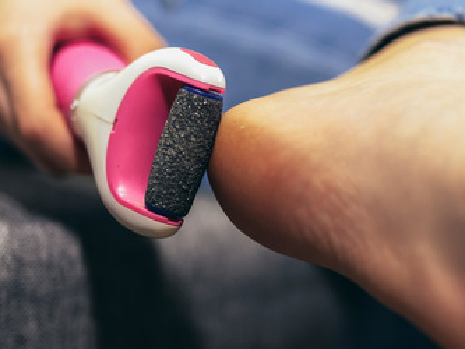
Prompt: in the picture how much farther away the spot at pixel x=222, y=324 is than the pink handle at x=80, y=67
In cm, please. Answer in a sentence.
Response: Depth difference is 5.9 centimetres.

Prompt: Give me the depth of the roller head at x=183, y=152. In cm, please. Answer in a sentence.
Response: The roller head at x=183, y=152 sits about 31.5 centimetres away.

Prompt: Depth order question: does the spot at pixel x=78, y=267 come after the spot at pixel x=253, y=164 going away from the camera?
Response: Yes.

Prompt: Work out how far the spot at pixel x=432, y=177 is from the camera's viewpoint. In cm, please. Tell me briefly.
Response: Roughly 27.2 centimetres.

